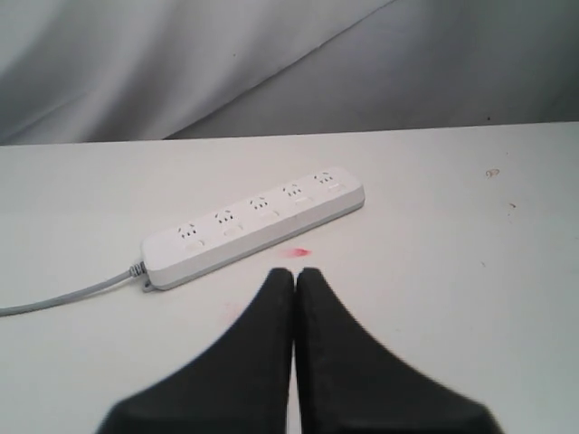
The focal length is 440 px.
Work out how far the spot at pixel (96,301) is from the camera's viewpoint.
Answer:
0.458 meters
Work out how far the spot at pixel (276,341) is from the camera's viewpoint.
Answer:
0.079 meters
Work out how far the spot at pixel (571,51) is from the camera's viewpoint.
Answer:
0.795 meters
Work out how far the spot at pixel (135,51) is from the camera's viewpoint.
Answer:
0.979 meters
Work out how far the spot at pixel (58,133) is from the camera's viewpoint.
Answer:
1.156 meters
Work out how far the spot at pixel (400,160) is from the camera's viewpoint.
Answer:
0.592 meters
